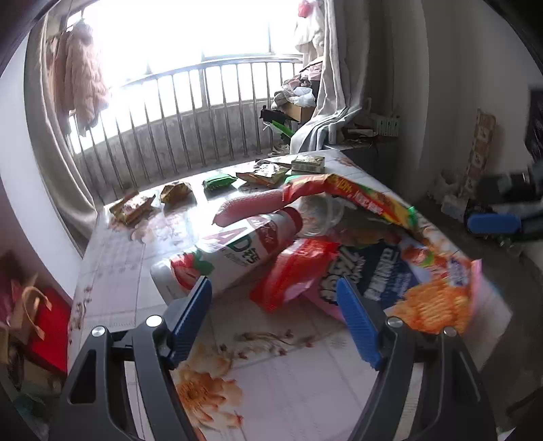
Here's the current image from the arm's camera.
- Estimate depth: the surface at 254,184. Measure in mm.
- ~453 millimetres
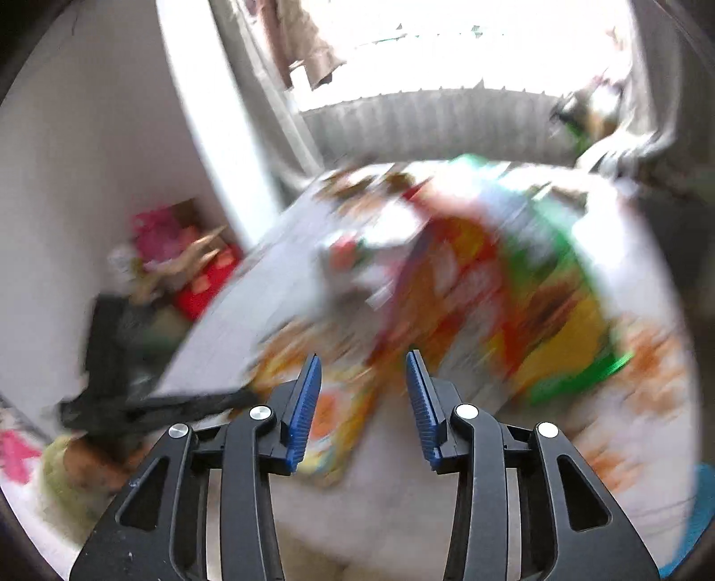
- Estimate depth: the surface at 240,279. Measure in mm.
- ~387 millimetres
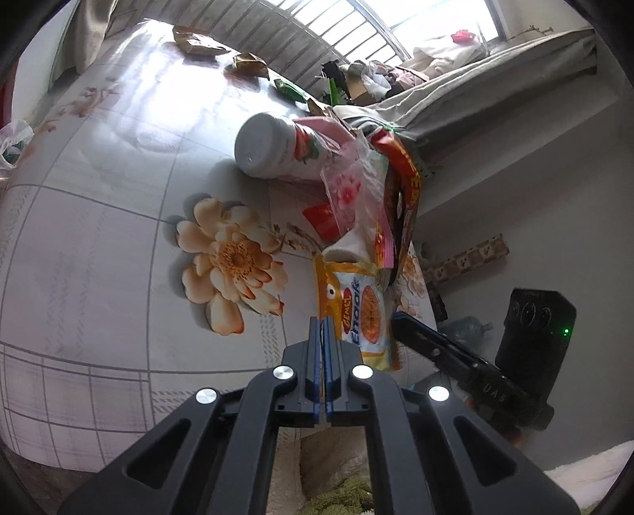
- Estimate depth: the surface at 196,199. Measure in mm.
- ~170 millimetres
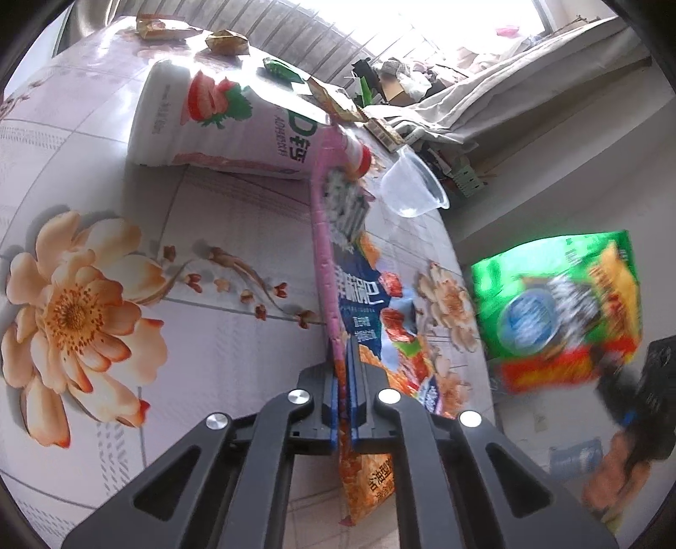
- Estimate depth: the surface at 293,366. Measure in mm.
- ~132 millimetres
